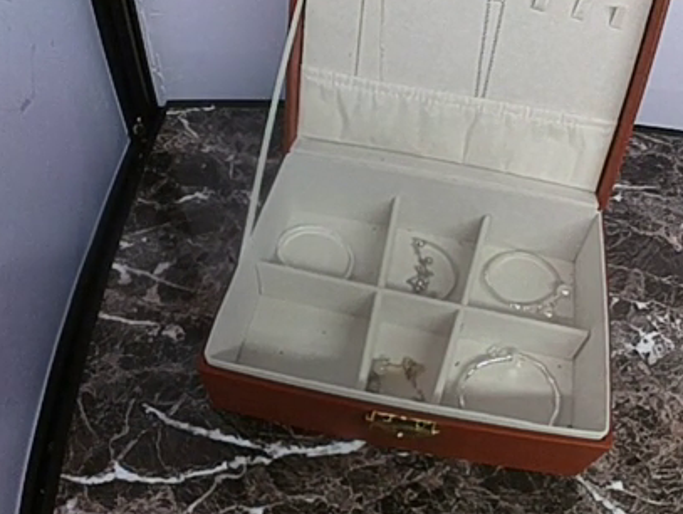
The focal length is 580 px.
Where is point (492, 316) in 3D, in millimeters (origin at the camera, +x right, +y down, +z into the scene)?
(94, 37, 348)

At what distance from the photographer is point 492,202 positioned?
390mm

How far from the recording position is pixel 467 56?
0.350m

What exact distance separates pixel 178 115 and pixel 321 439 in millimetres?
335

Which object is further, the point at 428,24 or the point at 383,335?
the point at 383,335

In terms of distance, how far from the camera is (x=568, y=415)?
1.111ft

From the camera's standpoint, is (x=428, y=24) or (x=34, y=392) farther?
(x=34, y=392)

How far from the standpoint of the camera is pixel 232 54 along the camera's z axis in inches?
20.33

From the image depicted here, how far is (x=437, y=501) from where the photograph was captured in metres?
0.314

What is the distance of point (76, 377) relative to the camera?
1.189 ft

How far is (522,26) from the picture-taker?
0.329 metres

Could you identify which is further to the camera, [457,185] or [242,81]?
[242,81]

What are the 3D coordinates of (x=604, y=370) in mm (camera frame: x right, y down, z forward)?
(148, 65, 297)

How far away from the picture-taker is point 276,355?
367mm

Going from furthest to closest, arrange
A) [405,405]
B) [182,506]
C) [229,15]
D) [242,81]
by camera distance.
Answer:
1. [242,81]
2. [229,15]
3. [182,506]
4. [405,405]

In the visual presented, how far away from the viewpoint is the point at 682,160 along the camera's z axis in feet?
1.625

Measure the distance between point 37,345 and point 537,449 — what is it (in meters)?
0.349

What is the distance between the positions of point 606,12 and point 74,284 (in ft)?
1.464

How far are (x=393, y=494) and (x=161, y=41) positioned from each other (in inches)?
17.30

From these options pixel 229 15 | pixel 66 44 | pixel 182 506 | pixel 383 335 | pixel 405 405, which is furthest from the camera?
pixel 229 15

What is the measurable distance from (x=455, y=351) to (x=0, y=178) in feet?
1.066

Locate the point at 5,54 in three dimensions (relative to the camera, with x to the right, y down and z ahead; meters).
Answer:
(-0.228, -0.134, 0.328)

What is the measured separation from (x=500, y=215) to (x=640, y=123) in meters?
0.281
